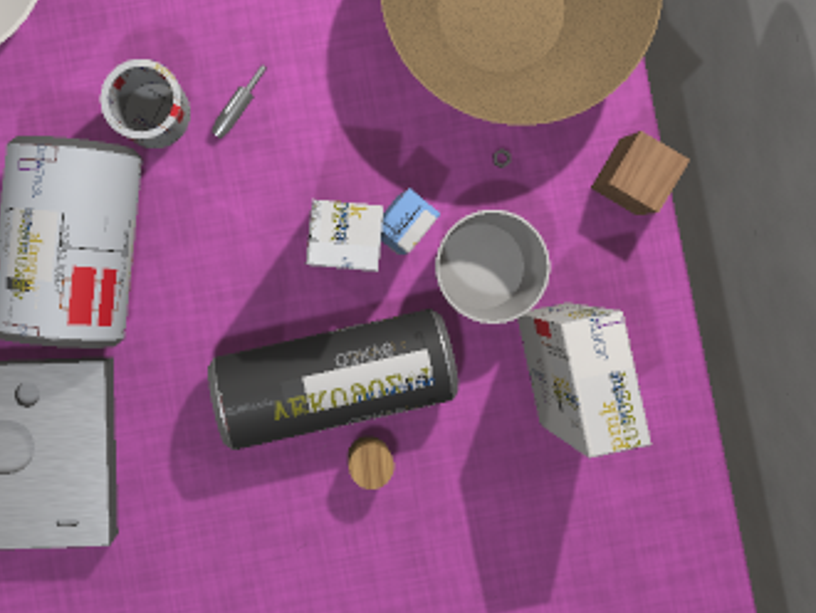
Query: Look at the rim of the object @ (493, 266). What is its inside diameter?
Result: 0.059 m
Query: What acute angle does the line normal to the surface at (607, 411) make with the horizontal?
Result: 90 degrees
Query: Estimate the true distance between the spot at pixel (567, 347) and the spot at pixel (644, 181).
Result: 0.126 m
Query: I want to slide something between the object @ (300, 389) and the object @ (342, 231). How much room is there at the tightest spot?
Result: 0.029 m
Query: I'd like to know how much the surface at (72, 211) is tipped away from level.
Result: 15 degrees
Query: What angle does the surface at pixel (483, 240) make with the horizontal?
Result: 0 degrees
